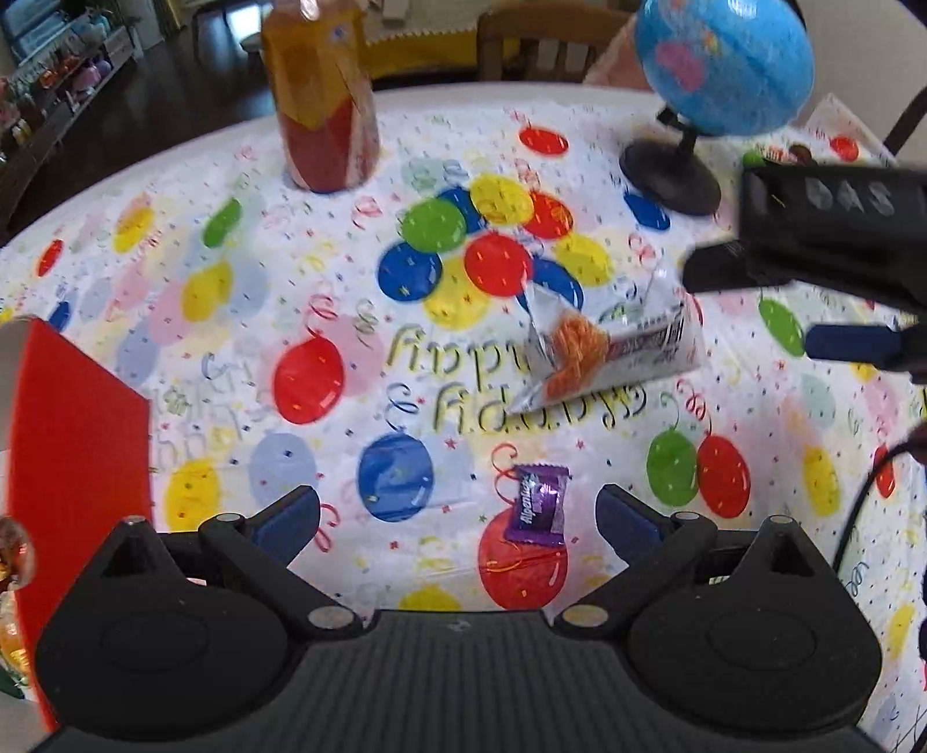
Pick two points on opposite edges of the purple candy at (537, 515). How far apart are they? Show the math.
Real span ≈ 4.0 cm
Edges: (534, 544), (543, 463)
Span in the image = sqrt((543 - 534)^2 + (544 - 463)^2) = 81 px
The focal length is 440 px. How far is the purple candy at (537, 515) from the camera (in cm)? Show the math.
Distance = focal length * real span / span in the image = 440 * 4.0 / 81 = 21.7 cm
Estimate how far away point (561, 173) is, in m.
0.308
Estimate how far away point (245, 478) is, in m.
0.207
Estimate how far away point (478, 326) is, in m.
0.247
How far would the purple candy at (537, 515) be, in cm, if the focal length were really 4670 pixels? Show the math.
Distance = focal length * real span / span in the image = 4670 * 4.0 / 81 = 230.6 cm
